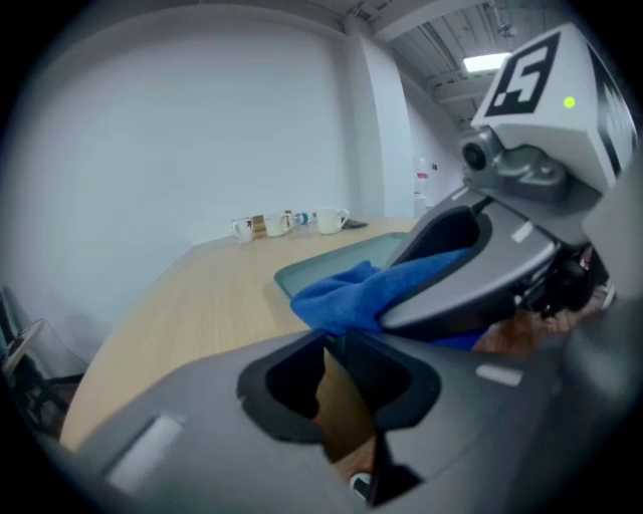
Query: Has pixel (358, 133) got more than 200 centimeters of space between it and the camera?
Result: no
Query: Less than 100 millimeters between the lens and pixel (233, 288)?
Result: no
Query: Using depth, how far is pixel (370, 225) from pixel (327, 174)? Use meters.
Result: 0.644 meters
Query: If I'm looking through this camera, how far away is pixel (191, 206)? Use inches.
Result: 26.3 inches
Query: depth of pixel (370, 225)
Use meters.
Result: 0.585 meters
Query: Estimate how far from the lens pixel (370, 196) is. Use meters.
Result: 1.100 meters
